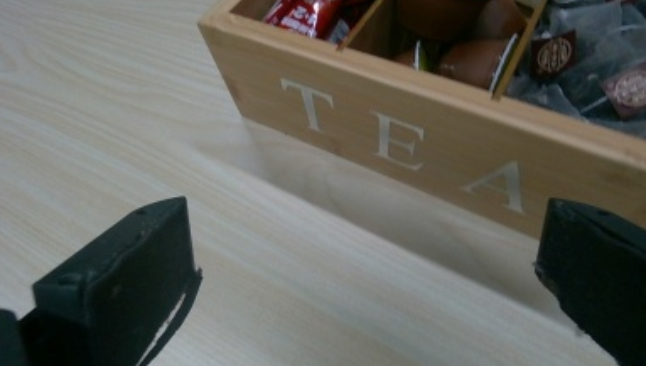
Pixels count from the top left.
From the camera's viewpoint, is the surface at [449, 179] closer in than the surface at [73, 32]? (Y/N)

Y.

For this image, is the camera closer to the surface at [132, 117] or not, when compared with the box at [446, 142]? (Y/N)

N.

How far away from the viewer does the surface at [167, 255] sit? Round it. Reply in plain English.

Roughly 8 centimeters.

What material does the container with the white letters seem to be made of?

Wood

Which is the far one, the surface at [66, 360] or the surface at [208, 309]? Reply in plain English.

It would be the surface at [208, 309].

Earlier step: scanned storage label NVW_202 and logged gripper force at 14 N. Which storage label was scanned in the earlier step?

The scanned storage label was NVW_202.

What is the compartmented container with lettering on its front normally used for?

Storing tea and similar items

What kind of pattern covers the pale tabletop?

Wood grain streaks

